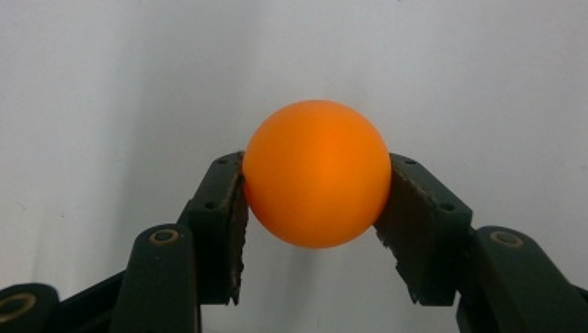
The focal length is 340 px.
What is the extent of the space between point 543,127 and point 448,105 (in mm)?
40

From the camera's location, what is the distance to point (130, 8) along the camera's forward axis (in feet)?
0.546

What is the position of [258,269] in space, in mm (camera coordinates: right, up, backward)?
(-17, -50, -166)

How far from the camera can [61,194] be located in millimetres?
177

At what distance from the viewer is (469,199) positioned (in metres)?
0.153

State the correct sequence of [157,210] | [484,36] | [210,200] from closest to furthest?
[210,200], [484,36], [157,210]

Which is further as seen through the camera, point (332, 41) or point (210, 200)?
point (332, 41)

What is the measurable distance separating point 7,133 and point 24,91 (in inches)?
1.00

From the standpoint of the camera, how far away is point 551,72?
0.146 meters

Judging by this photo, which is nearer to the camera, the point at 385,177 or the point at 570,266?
the point at 385,177

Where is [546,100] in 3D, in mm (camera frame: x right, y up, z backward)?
(108, 28, -147)

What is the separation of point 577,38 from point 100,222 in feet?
0.781

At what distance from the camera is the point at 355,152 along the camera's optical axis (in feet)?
0.250

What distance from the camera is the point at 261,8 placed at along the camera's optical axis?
159 millimetres

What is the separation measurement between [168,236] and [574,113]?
0.168 m

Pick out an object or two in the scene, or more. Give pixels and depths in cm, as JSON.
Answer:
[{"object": "orange ball", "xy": [315, 172], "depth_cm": 7.2}]

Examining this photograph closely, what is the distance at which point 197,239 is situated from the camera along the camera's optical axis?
0.231 feet

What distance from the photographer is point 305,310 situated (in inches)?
6.48
